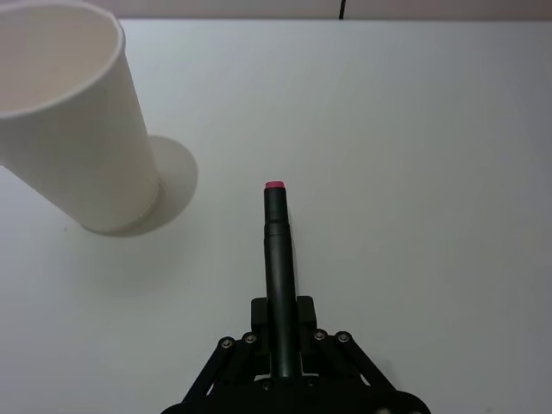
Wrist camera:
Operator: Determine whether the spot at pixel (44, 286) or the cup at (87, 155) is closer to the camera.
(A) the cup at (87, 155)
(B) the spot at pixel (44, 286)
Robot: A
Operator: Estimate how far from the lens the spot at pixel (175, 374) is.
(A) 344 millimetres
(B) 191 millimetres
(C) 106 millimetres
Robot: B
Operator: Is the spot at pixel (380, 292) farther from the camera than the spot at pixel (441, 204), or is it the other way around?
(A) the spot at pixel (380, 292)
(B) the spot at pixel (441, 204)
Robot: B
Operator: Tell me how much more distant the spot at pixel (457, 27) is than the spot at pixel (425, 365).
(A) 44 millimetres
(B) 160 millimetres
(C) 84 millimetres
(D) 23 millimetres
Robot: B
